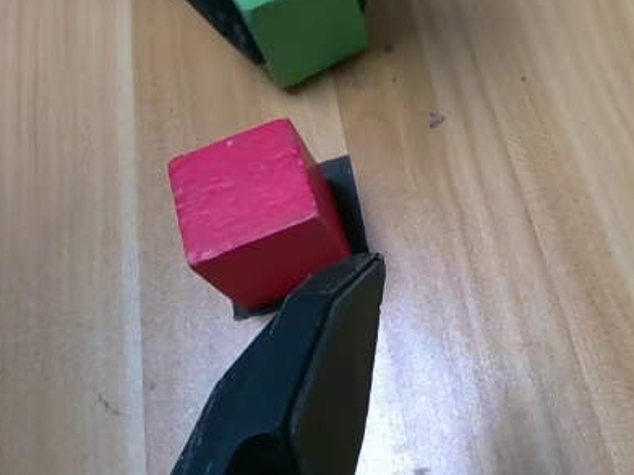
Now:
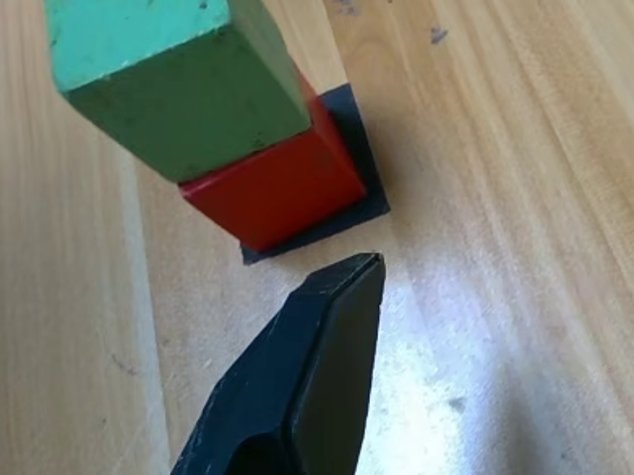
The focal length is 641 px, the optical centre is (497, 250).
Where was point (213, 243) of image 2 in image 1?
[206, 297]
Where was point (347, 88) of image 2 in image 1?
[347, 160]
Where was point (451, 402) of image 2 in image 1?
[415, 472]
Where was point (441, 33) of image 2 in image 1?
[439, 118]
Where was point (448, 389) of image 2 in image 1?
[413, 460]
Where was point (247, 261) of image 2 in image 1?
[237, 317]
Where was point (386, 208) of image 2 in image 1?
hidden
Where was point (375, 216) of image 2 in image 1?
hidden
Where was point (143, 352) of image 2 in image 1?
[130, 394]
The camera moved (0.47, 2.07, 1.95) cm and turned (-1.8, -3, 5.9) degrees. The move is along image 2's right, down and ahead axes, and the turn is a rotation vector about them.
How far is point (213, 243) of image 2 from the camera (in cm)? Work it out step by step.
Same point in image 1: (206, 297)
Lens distortion: small
With the camera's turn undone = (206, 297) rotated by (1.8, 3, -5.9) degrees = (251, 303)
Shift in y = 303 − 243 = 60 px
Pixels from centre = 303 − 250 = 53 px
Depth = (focal length × move down − pixels from centre × move ahead) ÷ shift = (641 × 2.07 − 53 × 1.95) ÷ 60 = (1326.87 − 103.35) ÷ 60 = 1223.52 ÷ 60 = 20.4 cm
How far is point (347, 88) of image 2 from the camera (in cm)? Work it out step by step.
Same point in image 1: (347, 160)
Lens distortion: small
With the camera's turn undone = (347, 160) rotated by (1.8, 3, -5.9) degrees = (372, 155)
Shift in y = 155 − 88 = 67 px
Pixels from centre = 155 − 250 = -95 px
Depth = (focal length × move down − pixels from centre × move ahead) ÷ shift = (641 × 2.07 − (-95) × 1.95) ÷ 67 = (1326.87 − (-185.25)) ÷ 67 = 1512.12 ÷ 67 = 22.6 cm
